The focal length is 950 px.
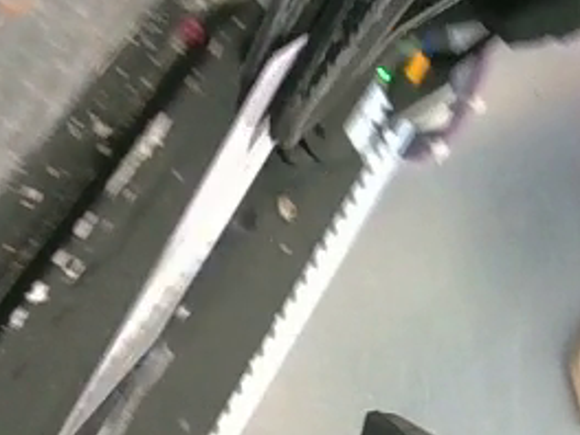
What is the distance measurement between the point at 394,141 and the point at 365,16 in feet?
1.234

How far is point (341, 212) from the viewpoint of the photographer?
47.9 centimetres

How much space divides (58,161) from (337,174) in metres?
0.165

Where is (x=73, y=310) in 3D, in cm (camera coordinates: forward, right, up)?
(35.0, -8.2, -3.5)

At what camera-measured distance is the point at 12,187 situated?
33.0cm

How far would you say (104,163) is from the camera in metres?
0.367

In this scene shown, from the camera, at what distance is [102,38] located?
1.192ft

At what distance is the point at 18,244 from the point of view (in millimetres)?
334

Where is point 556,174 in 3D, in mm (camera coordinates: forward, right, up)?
(671, 169, 26)

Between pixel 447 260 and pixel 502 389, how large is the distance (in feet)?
0.350

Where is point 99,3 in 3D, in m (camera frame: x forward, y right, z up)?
(0.363, -0.073, 0.081)

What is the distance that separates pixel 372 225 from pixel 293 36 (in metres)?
0.361

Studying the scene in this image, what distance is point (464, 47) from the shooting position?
1.842 ft

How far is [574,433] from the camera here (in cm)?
70.2

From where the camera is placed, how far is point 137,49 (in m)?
0.381

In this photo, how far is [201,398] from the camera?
1.310 feet

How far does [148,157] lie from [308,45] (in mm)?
242

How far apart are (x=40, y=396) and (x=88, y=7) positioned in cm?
14.7
